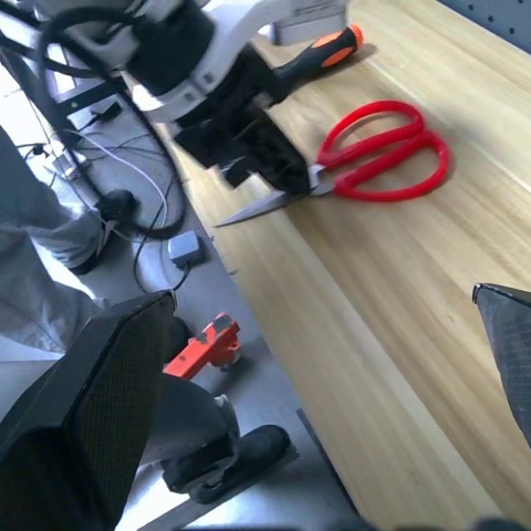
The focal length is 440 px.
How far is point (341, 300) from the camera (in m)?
0.26
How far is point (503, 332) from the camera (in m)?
0.09
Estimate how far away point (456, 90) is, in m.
0.33
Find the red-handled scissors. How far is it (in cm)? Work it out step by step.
Pixel: (413, 137)
Opposite edges: (319, 151), (449, 151)
Span in pixels = 449 - 319 = 130 px
Actual span ≈ 9.1 cm
Distance from the camera = focal length · actual span / span in pixels = 440 · 9.1 / 130 = 30.8 cm
